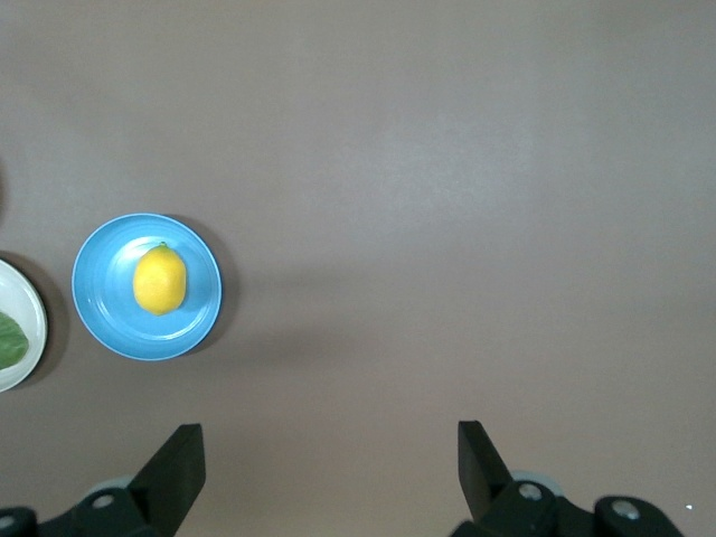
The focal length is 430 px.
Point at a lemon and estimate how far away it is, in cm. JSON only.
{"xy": [160, 273], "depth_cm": 52.9}
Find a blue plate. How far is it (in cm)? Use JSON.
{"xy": [138, 335], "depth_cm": 58.8}
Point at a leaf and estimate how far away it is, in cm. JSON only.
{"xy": [13, 341], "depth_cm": 58.6}
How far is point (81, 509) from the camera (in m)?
0.101
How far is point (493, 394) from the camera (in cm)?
61.3
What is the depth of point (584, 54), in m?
0.562
